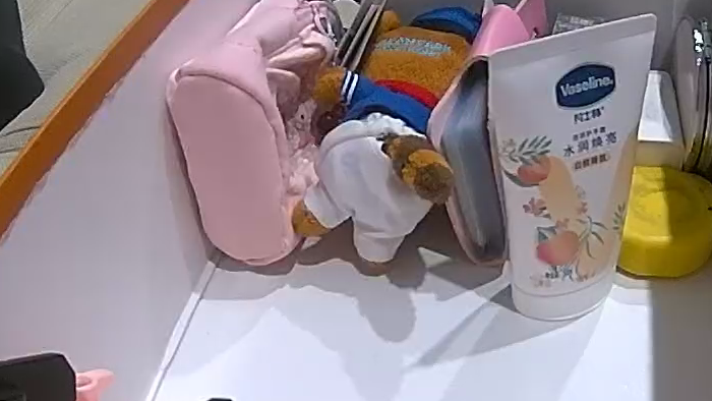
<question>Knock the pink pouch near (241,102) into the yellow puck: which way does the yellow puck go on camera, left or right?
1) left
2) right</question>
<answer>2) right</answer>
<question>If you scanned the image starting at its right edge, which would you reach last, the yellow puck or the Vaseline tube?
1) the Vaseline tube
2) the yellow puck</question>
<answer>1) the Vaseline tube</answer>
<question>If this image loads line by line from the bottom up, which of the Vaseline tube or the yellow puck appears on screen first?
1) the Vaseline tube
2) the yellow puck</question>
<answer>2) the yellow puck</answer>
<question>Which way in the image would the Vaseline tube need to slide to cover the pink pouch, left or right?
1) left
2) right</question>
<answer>1) left</answer>
